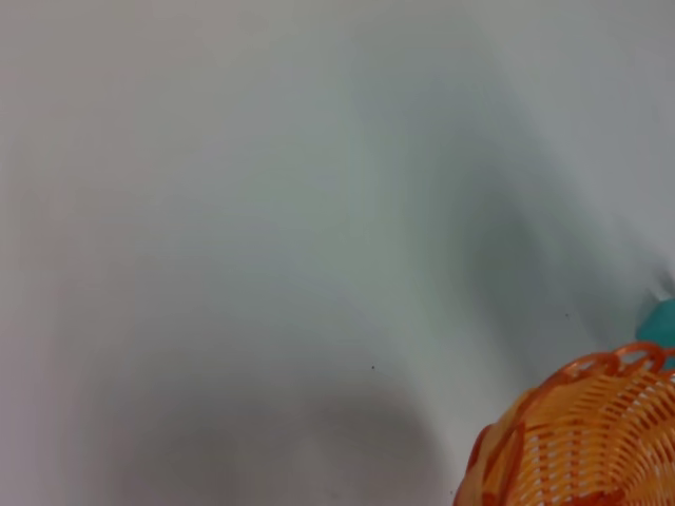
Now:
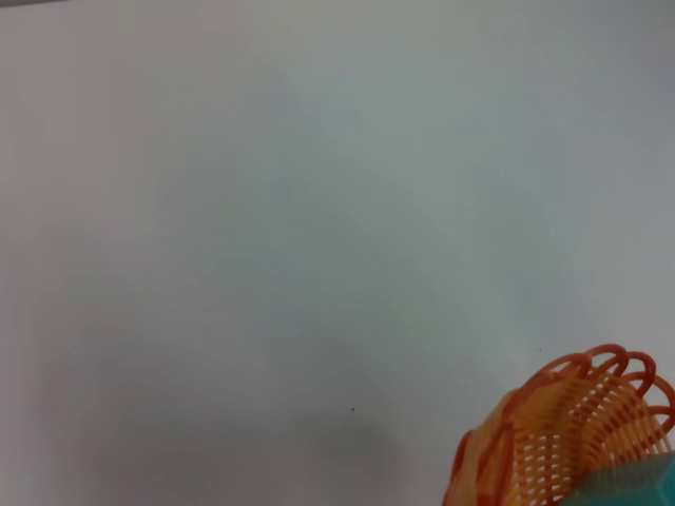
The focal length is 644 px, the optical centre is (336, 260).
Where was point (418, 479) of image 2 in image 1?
[447, 469]
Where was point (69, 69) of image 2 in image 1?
[101, 37]
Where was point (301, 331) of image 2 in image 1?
[331, 314]
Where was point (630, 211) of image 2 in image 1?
out of view
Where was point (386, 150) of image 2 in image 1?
[424, 129]
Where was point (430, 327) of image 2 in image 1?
[464, 314]
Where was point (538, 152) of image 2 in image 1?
[583, 135]
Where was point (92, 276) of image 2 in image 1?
[121, 251]
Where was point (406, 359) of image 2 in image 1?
[438, 347]
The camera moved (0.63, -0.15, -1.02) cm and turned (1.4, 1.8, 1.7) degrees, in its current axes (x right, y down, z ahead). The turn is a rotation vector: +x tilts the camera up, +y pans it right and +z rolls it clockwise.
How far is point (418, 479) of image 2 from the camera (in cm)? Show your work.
Match in image 1: (447, 469)
Lens distortion: small
With the camera's turn undone = (447, 469) rotated by (-1.4, -1.8, -1.7) degrees = (433, 482)
Disparity in x = 433 - 418 = 15 px
Pixels from centre = 433 - 336 = 97 px
Depth = (focal length · move right - pixels from centre · move ahead) / disparity = (644 · 0.63 - 97 · (-1.02)) / 15 = (405.72 - (-98.94)) / 15 = 504.66 / 15 = 33.6 cm
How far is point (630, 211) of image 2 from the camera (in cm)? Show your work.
Match in image 1: out of view, so can't triangulate
Depth by eye ≈ 40.5 cm
